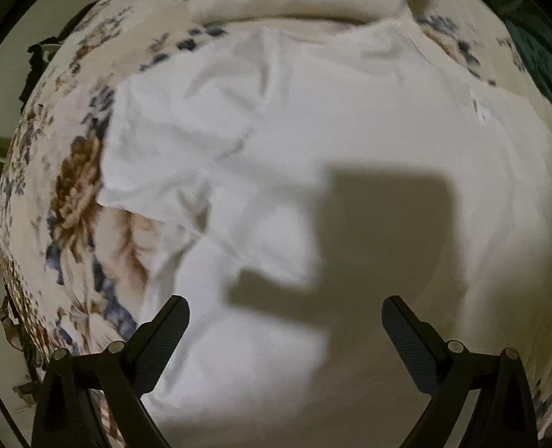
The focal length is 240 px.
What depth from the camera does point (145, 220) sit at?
0.173 meters

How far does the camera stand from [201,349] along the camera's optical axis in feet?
0.506

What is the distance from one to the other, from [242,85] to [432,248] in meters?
0.196

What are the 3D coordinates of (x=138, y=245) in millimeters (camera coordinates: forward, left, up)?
(173, 116, -17)

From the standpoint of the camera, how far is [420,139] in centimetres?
14.7

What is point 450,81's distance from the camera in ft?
0.476

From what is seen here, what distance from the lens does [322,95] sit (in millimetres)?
162

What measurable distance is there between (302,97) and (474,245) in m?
0.178

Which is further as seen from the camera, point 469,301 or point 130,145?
point 130,145

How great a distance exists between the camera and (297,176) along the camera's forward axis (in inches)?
6.20

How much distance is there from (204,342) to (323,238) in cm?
11.7

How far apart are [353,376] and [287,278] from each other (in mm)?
90

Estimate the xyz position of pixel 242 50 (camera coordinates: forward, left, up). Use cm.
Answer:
(17.6, 3.3, 16.5)

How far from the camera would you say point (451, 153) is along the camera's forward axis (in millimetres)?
142

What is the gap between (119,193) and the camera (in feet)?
0.590

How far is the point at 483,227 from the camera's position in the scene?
13.1cm

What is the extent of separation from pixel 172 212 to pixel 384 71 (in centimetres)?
21.4

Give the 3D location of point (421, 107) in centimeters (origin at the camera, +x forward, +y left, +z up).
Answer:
(14.9, -12.0, 9.8)

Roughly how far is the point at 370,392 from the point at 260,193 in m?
0.172

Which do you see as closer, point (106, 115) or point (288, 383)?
point (288, 383)

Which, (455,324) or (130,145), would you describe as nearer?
(455,324)
